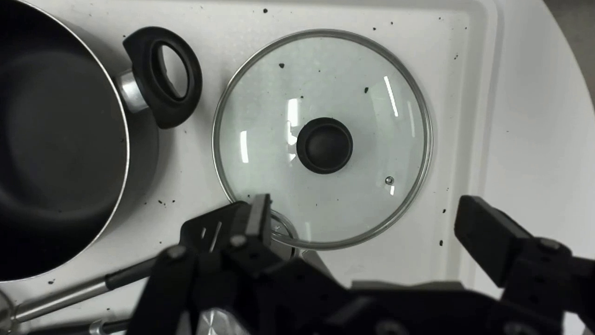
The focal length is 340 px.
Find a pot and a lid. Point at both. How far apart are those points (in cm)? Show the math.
Pot: pixel (79, 141), depth ≈ 39.0 cm
Lid: pixel (323, 127), depth ≈ 34.8 cm
Offset across the image ≈ 27.6 cm
Depth offset = 39.0 - 34.8 = 4.2 cm
Straight-line distance = √(offset across the image² + depth offset²) = √(27.6² + 4.2²) = 27.9 cm
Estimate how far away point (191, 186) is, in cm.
40.0
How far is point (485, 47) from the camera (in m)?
0.38
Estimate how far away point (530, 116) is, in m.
0.39
